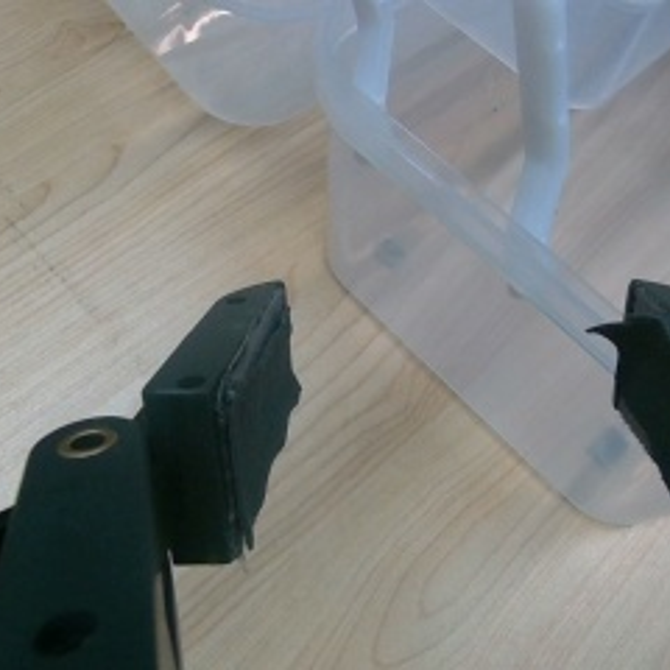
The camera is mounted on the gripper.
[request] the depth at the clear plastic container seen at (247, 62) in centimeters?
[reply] About 29.1 centimetres.
